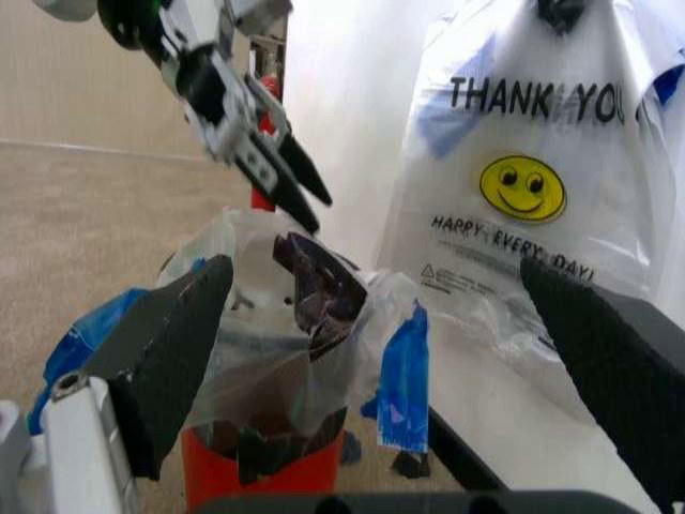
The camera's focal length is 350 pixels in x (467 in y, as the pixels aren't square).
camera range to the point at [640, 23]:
339 millimeters.
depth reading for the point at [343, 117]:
795 millimeters.
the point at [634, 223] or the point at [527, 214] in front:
The point at [634, 223].
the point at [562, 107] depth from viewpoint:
406 millimeters.
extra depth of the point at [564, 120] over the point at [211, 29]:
163 millimeters.
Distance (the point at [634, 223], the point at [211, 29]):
405 millimeters.
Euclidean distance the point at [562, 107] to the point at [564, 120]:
12 millimeters.
